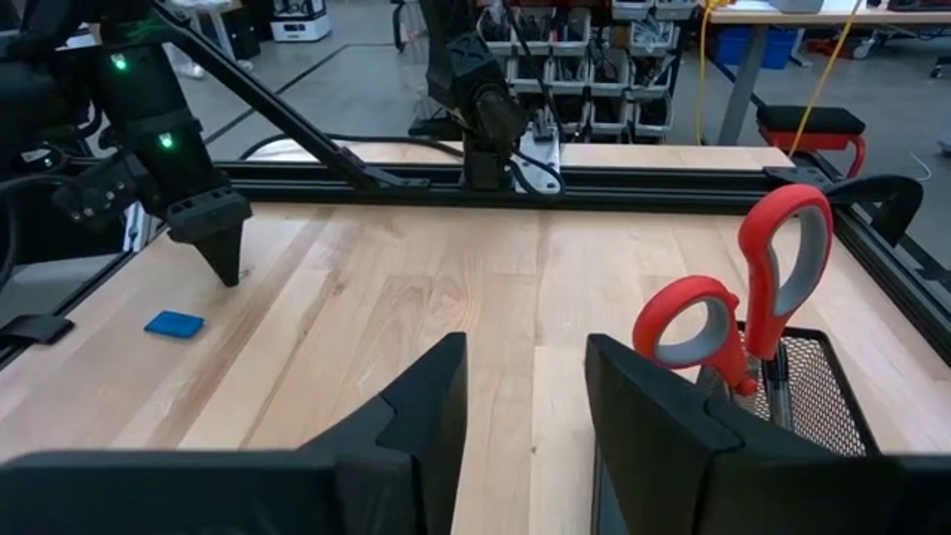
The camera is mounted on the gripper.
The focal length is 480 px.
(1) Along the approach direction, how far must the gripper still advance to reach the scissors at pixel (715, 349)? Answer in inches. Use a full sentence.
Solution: Only counting the approach direction, the scissors at pixel (715, 349) is forward of the fingertip plane by 2.7 inches.
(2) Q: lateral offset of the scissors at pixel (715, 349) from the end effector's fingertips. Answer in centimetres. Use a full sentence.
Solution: To line the gripper up with the scissors at pixel (715, 349), it needs to move 8.2 centimetres to the right.
